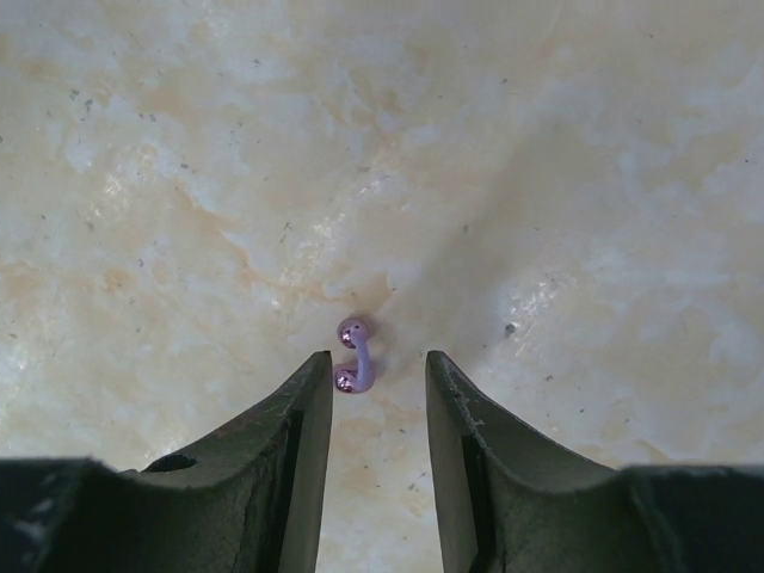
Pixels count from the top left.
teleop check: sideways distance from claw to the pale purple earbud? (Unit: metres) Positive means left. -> +0.013
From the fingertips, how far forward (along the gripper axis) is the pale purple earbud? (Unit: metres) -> 0.034
